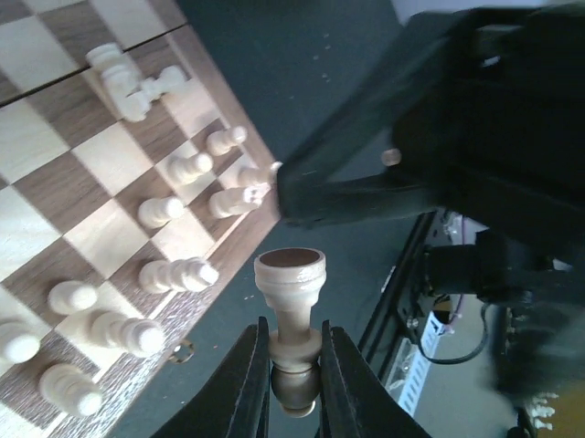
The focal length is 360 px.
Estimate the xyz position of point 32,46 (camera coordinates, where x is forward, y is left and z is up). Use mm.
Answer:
(167, 123, 83)

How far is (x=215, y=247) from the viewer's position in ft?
0.744

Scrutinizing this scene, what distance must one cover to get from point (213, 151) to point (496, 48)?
168mm

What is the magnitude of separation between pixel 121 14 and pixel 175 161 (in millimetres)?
87

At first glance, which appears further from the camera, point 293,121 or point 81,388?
point 293,121

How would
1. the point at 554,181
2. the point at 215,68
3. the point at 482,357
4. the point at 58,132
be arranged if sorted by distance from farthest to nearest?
the point at 482,357
the point at 215,68
the point at 58,132
the point at 554,181

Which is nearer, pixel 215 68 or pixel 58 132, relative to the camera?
pixel 58 132

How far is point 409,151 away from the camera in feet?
0.420

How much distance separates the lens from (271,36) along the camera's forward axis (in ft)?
1.077

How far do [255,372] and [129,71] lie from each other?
0.179 metres

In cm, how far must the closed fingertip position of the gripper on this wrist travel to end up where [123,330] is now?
8.7

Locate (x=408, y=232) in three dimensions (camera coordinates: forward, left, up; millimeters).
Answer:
(471, -150, -14)

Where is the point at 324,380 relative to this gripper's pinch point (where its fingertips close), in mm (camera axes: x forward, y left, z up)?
(-33, -5, 5)

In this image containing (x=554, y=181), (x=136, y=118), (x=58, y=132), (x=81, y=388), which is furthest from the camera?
(x=136, y=118)

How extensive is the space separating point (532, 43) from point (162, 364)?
20.9 cm

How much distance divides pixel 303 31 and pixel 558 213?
331 millimetres

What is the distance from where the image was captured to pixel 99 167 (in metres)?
0.182

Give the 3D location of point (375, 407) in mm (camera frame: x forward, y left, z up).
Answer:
(55, -13, -29)

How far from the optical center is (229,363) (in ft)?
0.222

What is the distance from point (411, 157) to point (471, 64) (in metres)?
0.034

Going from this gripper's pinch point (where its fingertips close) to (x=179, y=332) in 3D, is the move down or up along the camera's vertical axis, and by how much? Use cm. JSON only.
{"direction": "down", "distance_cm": 3.0}

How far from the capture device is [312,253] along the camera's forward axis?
8.8 cm

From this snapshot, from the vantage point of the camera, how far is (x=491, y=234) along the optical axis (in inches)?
15.76

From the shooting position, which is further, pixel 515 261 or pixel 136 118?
pixel 515 261

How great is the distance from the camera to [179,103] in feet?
0.723

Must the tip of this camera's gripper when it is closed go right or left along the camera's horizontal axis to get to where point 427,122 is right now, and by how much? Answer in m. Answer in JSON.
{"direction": "right", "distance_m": 0.043}

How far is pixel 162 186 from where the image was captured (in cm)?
20.6
